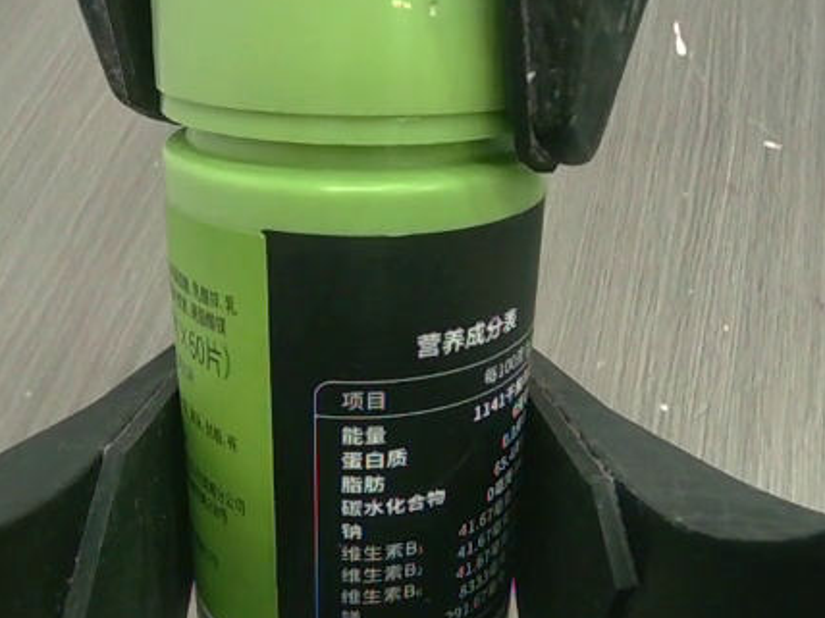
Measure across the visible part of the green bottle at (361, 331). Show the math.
Real size ≈ 4.4 cm
Endpoints: (174, 345), (532, 320)
Size in the image = √((532 − 174)² + (345 − 320)²) = 359 px
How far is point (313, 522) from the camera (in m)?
0.098
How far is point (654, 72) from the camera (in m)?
0.470
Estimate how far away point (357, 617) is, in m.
0.102
